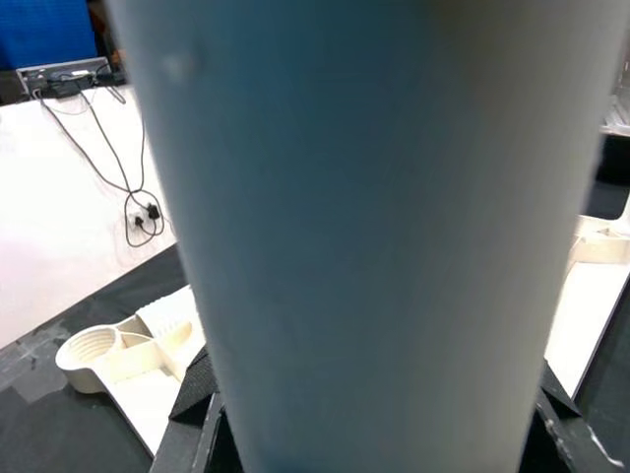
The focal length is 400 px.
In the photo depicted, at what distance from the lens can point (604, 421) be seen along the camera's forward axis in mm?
281

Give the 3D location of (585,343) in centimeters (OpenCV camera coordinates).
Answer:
(23.0, 9.5, 33.2)

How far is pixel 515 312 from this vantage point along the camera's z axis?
0.053 meters

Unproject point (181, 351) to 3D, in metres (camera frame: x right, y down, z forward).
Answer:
(-0.119, 0.110, 0.360)

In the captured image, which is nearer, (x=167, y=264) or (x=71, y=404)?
(x=71, y=404)

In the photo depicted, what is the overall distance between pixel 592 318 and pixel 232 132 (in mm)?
415

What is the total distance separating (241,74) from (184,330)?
0.366 metres

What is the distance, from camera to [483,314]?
52 mm

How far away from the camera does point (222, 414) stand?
66mm

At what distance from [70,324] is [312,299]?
0.494 meters

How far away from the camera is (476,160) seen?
4.3 centimetres

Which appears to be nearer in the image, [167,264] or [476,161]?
[476,161]

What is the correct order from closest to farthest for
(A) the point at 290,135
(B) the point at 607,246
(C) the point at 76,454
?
(A) the point at 290,135
(C) the point at 76,454
(B) the point at 607,246

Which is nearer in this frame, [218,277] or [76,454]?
[218,277]

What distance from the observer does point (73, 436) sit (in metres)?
0.324

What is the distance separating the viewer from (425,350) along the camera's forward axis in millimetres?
53

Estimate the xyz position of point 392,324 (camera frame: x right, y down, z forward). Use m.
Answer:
(0.010, 0.012, 0.051)

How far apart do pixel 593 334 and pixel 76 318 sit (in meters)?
0.528

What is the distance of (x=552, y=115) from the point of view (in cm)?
4.3

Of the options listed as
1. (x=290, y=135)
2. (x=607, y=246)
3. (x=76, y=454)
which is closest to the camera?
(x=290, y=135)

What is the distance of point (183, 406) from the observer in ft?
0.228

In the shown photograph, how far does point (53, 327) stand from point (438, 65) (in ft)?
1.715
